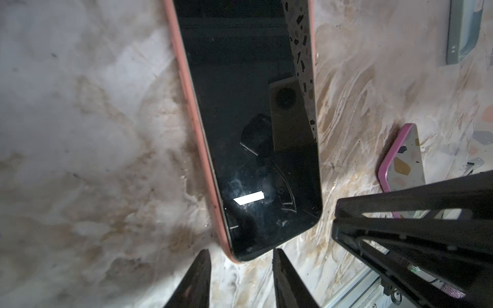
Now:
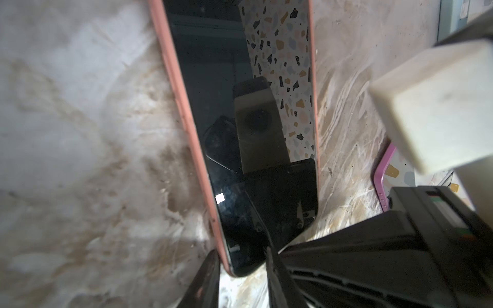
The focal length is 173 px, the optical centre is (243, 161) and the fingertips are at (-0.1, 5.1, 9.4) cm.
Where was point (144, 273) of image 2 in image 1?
[167, 245]
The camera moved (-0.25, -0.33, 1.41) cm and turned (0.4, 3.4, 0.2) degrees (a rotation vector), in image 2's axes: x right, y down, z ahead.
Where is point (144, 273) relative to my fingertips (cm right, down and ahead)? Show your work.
Same point in image 1: (167, 245)
Lens distortion: small
Corrected for the turn = (167, 245) rotated by (-0.4, -3.4, -0.2) degrees = (154, 249)
Disparity in y = 249 - 273 = -24 px
Pixels from centre = 249 - 161 = 88 px
Depth = (focal length · move down - pixels from centre · move ahead) / disparity = (173 · (-0.33) - 88 · 1.41) / (-24) = (-57.09 - 124.08) / (-24) = -181.17 / (-24) = 7.5 cm
Right of the camera ≈ -4.3 cm
Down from the camera ≈ 4.5 cm
Offset = (right, down, depth) - fingertips = (-4.3, 4.5, 7.5) - (-0.1, 5.1, 9.4) = (-4.2, -0.6, -1.9) cm
Between the fingers? maybe
